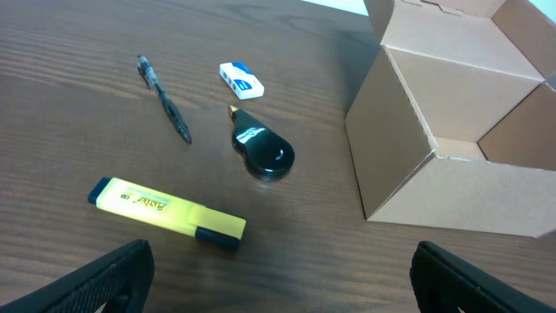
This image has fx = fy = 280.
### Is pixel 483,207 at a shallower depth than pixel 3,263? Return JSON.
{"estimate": false}

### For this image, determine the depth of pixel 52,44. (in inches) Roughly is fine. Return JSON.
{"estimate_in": 12}

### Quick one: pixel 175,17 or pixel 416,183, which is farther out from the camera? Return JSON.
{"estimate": "pixel 175,17"}

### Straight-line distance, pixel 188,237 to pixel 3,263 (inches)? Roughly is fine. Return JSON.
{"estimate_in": 4}

